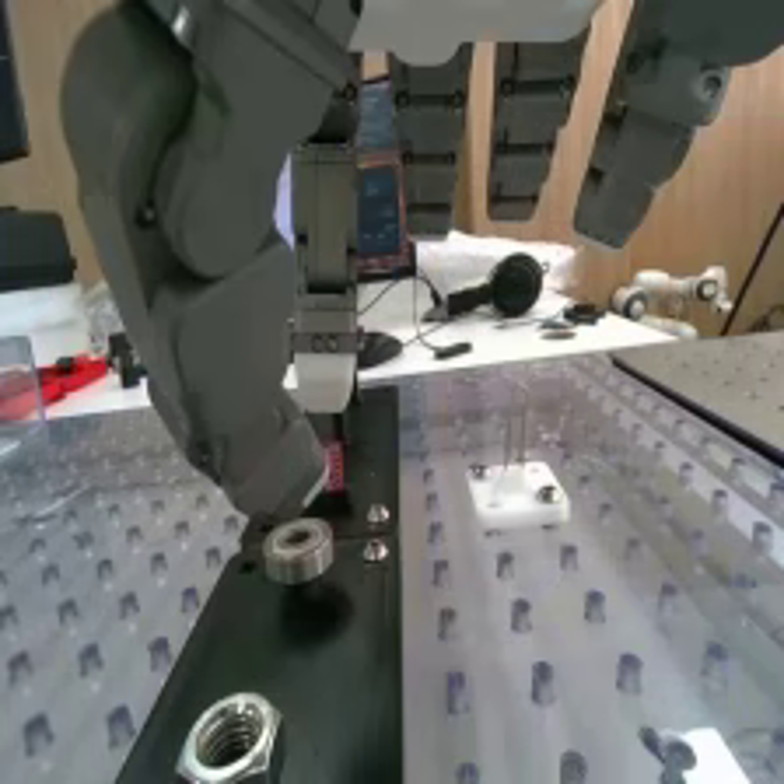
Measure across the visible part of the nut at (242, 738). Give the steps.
Real size ~ 1.8 cm
Opposite edges: (187, 738), (278, 738)
Size in the image = 278 - 187 = 91 px
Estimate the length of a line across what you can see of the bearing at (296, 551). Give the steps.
Real size ~ 2.2 cm
Opposite edges: (264, 551), (330, 551)
Size in the image = 330 - 264 = 66 px
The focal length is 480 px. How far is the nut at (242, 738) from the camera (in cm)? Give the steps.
Depth = focal length * real size / size in the image = 480 * 1.8 / 91 = 9.5 cm
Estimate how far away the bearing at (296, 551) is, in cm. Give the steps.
Depth = focal length * real size / size in the image = 480 * 2.2 / 66 = 16.0 cm
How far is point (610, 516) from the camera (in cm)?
20.1
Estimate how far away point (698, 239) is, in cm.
253.1
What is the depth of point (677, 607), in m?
0.152
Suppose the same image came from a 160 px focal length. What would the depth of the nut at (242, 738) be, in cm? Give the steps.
Depth = focal length * real size / size in the image = 160 * 1.8 / 91 = 3.2 cm
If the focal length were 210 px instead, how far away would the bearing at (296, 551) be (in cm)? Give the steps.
Depth = focal length * real size / size in the image = 210 * 2.2 / 66 = 7.0 cm
